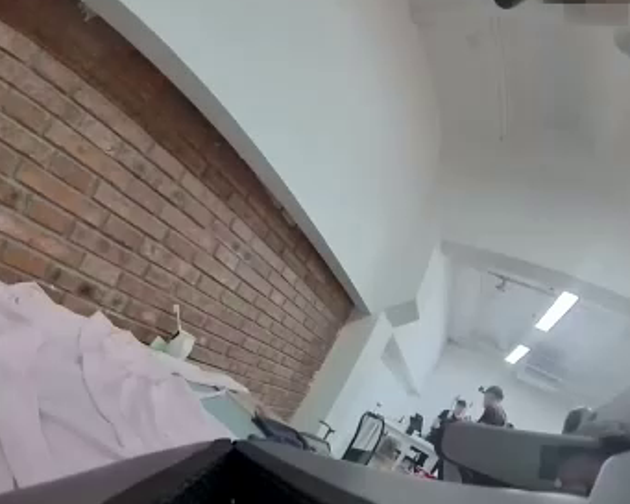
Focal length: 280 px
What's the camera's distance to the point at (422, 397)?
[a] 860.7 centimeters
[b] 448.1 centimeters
b
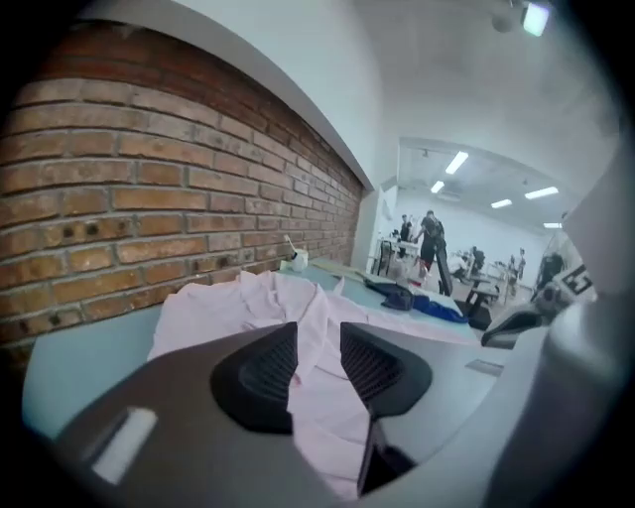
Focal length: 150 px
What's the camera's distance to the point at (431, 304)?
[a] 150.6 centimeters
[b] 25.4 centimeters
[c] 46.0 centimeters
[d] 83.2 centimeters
c
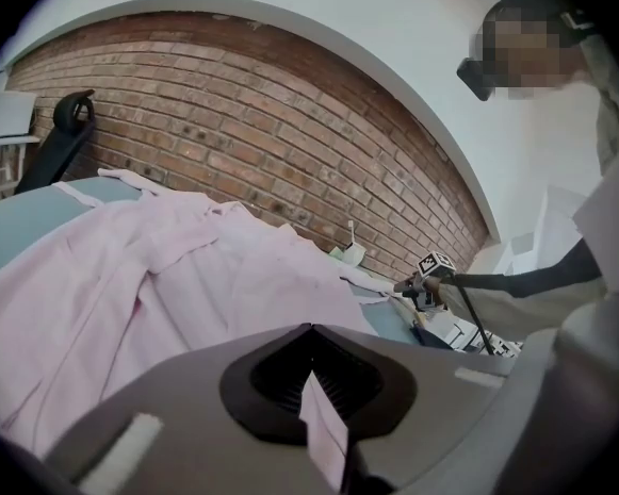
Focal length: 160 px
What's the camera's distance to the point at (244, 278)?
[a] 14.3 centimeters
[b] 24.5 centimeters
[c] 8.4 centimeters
b
